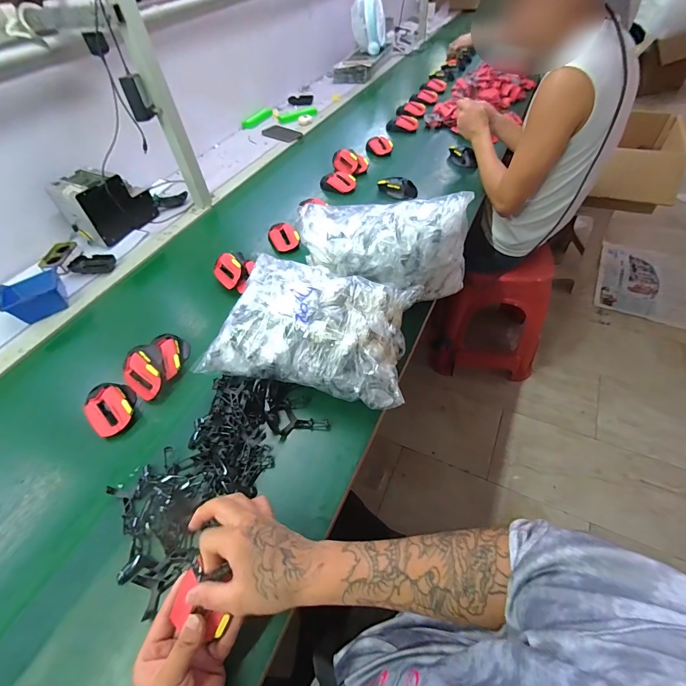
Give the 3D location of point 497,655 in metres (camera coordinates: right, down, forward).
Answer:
(0.106, 0.215, 0.245)

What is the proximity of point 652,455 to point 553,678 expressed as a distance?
129.7cm

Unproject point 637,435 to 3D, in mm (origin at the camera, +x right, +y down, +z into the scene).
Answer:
(978, 308, 1181)

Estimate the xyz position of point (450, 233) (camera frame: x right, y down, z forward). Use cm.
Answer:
(17.3, -17.8, 57.6)

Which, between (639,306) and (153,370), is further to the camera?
(639,306)

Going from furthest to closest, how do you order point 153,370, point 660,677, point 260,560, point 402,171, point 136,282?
1. point 402,171
2. point 136,282
3. point 153,370
4. point 260,560
5. point 660,677

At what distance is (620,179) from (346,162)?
90.8cm

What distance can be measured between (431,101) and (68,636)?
1.70m

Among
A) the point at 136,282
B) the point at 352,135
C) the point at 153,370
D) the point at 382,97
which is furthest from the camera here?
the point at 382,97

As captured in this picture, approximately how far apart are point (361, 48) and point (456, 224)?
162.1 cm

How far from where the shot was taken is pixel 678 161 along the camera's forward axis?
106.1 centimetres

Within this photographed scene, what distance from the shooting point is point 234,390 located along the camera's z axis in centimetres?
59.3

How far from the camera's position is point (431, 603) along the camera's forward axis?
1.124 ft

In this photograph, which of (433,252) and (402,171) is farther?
(402,171)

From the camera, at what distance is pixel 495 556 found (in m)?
0.34

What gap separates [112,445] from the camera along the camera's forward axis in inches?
22.82

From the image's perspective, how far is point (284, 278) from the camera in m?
0.58

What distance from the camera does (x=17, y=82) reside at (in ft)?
2.65

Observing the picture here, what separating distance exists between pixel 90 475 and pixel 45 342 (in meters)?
0.35

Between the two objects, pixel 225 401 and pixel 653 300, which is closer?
pixel 225 401

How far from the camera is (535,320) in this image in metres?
1.22

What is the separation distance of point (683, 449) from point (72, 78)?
205.0cm

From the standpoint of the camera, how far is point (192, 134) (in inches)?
46.60
